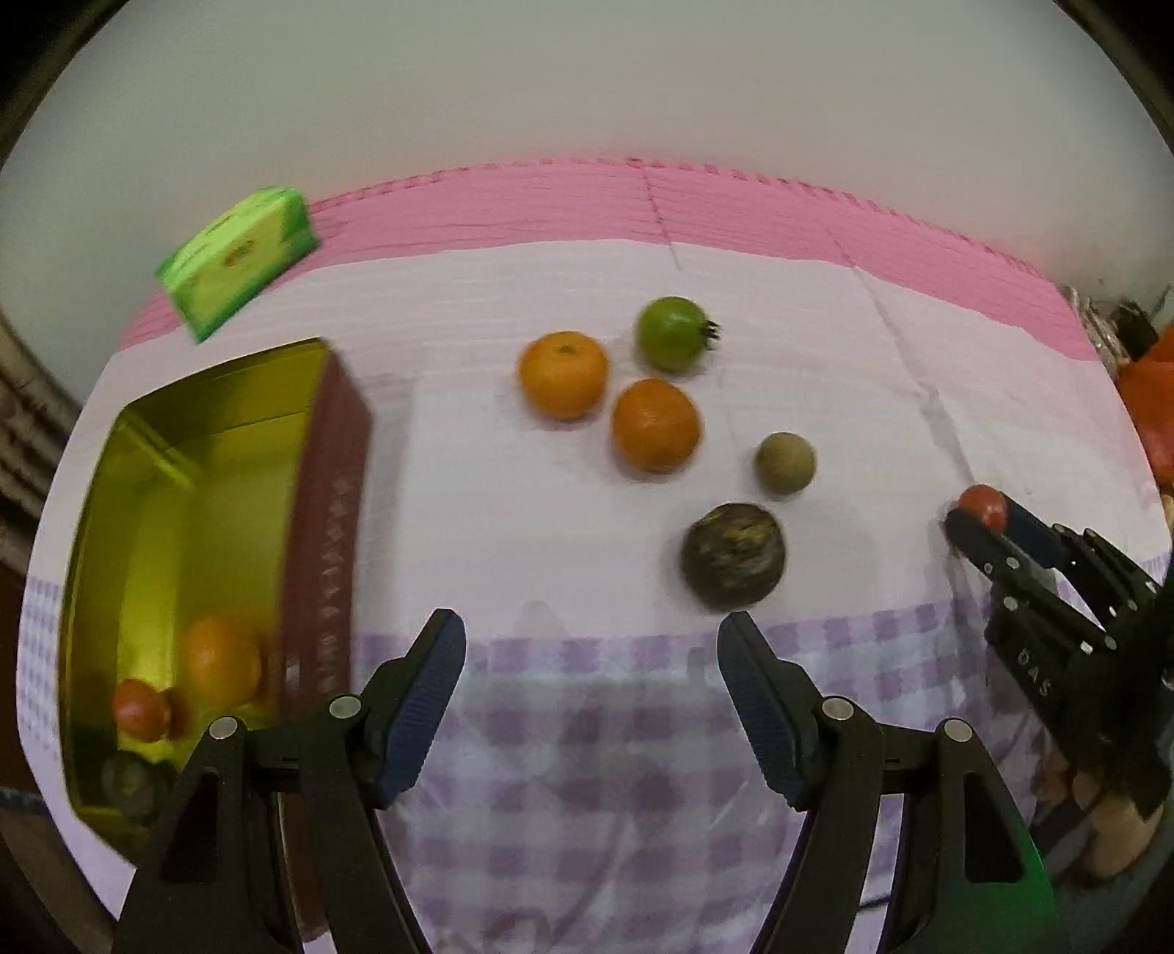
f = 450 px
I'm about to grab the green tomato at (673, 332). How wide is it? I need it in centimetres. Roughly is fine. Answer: About 3 cm.
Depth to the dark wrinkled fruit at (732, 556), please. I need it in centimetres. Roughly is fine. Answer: About 15 cm.
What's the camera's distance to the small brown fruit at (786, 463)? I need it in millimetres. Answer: About 169 mm.
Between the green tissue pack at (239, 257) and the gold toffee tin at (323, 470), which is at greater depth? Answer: The green tissue pack.
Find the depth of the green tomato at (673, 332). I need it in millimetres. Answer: About 190 mm.
